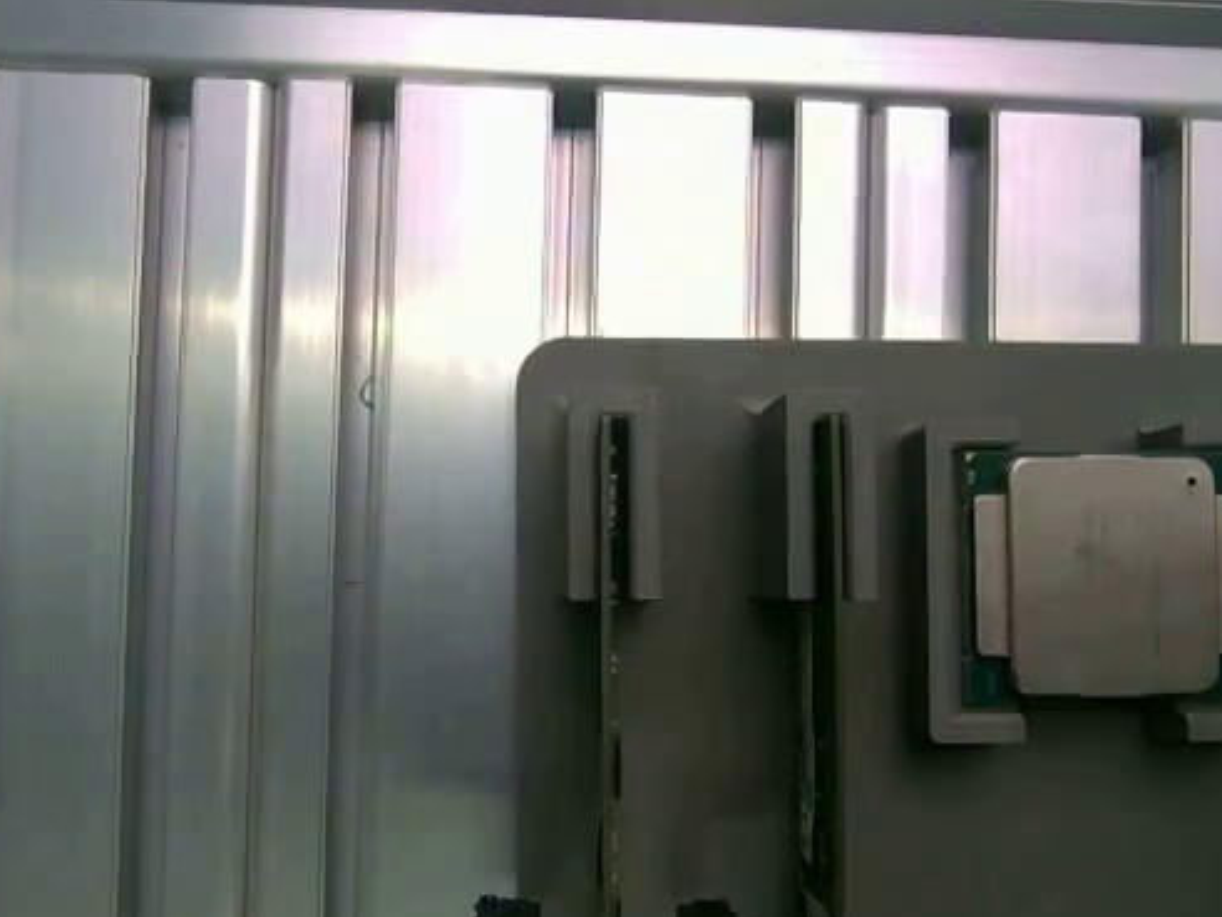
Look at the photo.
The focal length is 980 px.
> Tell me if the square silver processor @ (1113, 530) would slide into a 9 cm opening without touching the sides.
yes
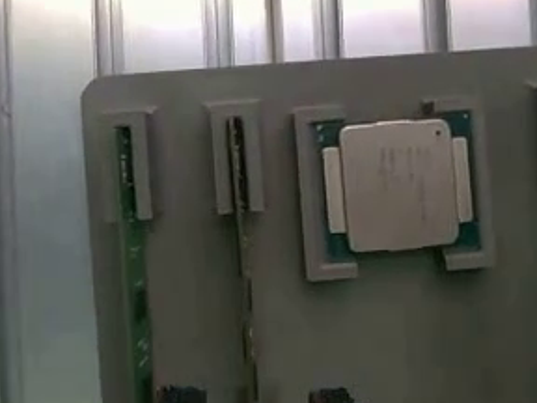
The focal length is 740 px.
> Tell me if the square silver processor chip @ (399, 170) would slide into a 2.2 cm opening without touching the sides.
no
